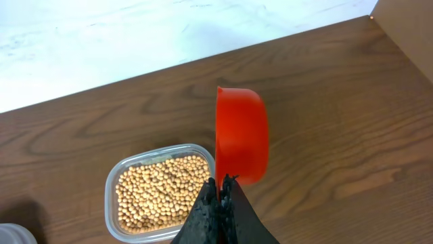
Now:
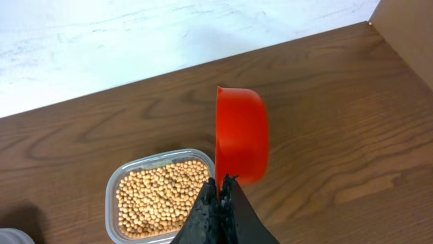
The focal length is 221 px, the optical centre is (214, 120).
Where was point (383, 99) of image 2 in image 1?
[384, 94]
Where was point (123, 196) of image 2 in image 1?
[123, 191]
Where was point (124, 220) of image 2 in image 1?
[124, 215]
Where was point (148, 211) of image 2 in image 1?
[148, 206]
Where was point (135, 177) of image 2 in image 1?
[135, 172]
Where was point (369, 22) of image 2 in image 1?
[371, 16]
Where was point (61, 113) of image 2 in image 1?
[60, 109]
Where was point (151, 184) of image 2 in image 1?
[150, 179]
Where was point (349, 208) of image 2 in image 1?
[349, 203]
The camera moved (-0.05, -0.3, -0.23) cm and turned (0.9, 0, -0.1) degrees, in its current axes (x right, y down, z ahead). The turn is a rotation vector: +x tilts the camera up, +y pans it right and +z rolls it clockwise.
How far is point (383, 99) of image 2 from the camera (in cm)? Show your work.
Match in image 1: (384, 94)
Lens distortion: small
Corrected for the turn = (384, 94) rotated by (-0.9, 0, 0.1) degrees = (384, 98)
Disparity in x = 384 - 383 = 1 px, too small to triangulate
Estimated depth ≈ 42.5 cm
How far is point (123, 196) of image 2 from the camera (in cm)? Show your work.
Match in image 1: (123, 191)
Lens distortion: small
Corrected for the turn = (123, 191) rotated by (-0.9, 0, 0.1) degrees = (122, 195)
Disparity in x = 122 - 123 = -1 px, too small to triangulate
Estimated depth ≈ 31.9 cm
